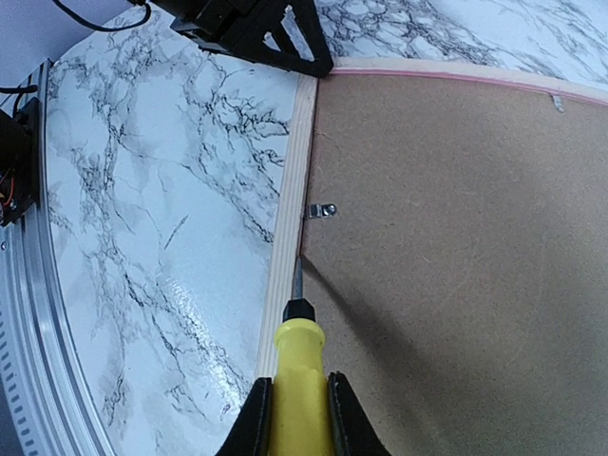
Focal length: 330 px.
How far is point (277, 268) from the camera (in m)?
0.192
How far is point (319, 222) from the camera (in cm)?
19.0
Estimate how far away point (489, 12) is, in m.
0.249
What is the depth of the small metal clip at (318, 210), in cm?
19.3
